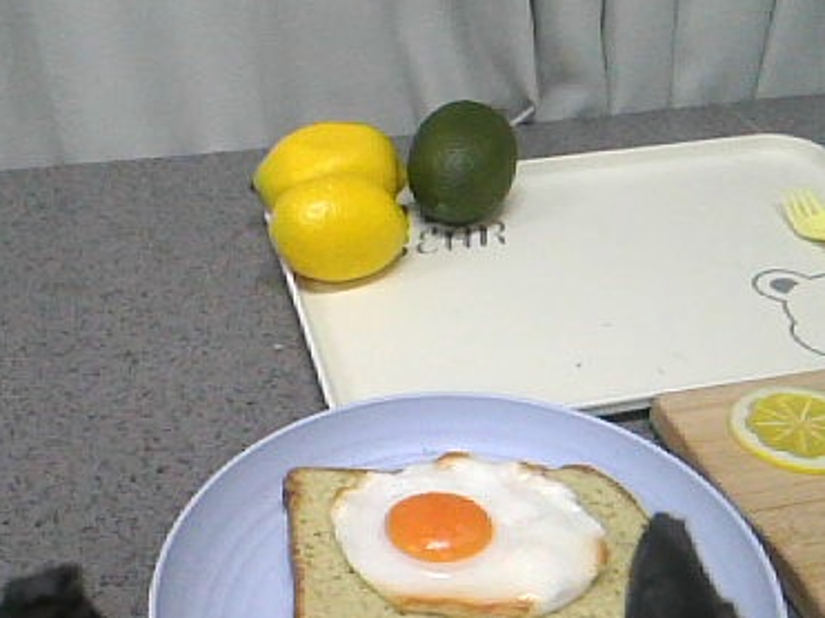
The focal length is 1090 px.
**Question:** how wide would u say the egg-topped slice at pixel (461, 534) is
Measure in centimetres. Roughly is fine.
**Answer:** Roughly 10 centimetres

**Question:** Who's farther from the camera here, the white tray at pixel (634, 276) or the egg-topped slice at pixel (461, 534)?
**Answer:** The white tray

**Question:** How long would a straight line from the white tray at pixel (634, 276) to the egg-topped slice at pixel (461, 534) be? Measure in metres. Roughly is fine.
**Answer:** Roughly 0.28 metres

